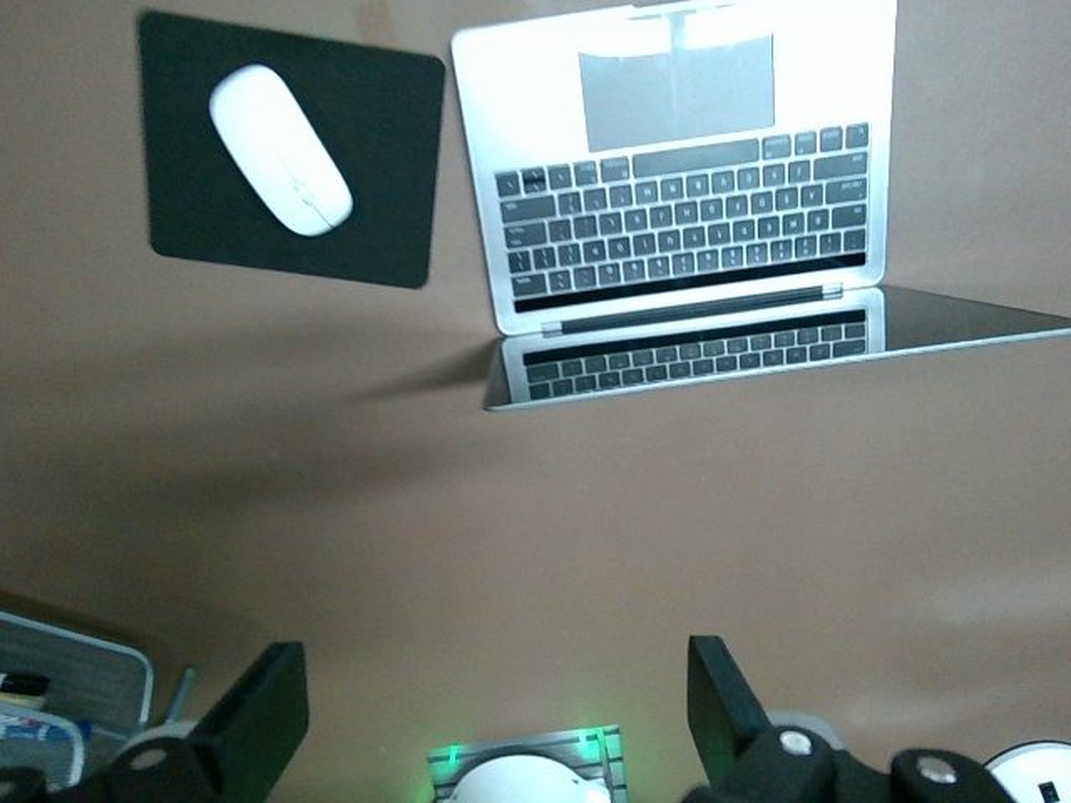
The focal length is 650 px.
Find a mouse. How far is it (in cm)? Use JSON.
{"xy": [270, 138], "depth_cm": 43.5}
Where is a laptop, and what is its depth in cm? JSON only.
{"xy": [678, 159], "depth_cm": 46.5}
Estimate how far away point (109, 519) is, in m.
0.547
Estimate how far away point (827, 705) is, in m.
0.643
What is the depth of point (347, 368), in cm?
51.3
